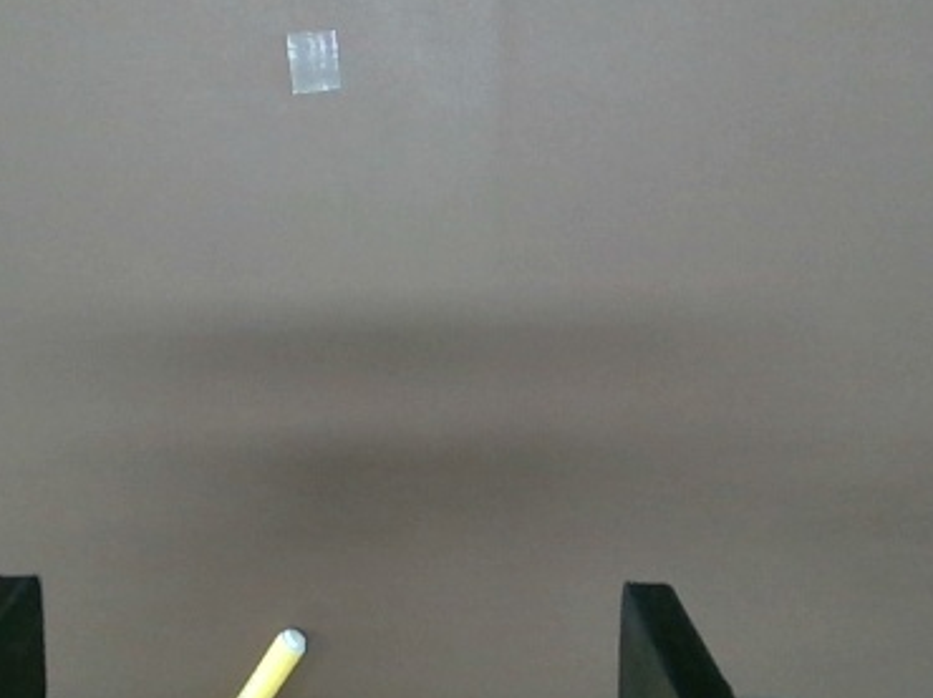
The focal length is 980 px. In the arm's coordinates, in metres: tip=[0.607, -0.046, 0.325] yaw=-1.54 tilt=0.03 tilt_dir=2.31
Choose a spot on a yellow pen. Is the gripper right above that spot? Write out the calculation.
Yellow pen: at (283, 651)
Going straight down, the gripper lands at: (389, 287)
Offset right in the picture ~ -0.058 m
Offset up in the picture ~ -0.187 m
Picture right, in the arm's axes = (cos(yaw), sin(yaw)) = (cos(-1.54), sin(-1.54)) = (0.031, -1.000)
Picture up, in the arm's axes = (-sin(yaw), cos(yaw)) = (1.000, 0.031)
Move = offset right * picture right + offset up * picture up = -0.058 * (0.031, -1.000) + (-0.187) * (1.000, 0.031) = (-0.189, 0.052) m
Target = tip + move = (0.607, -0.046) + (-0.189, 0.052) = (0.418, 0.006) m
Distance to move = sqrt((-0.189)**2 + 0.052**2) = 0.196 m
Lined up (within 0.02 m)? 0.196 >= 0.02, so no
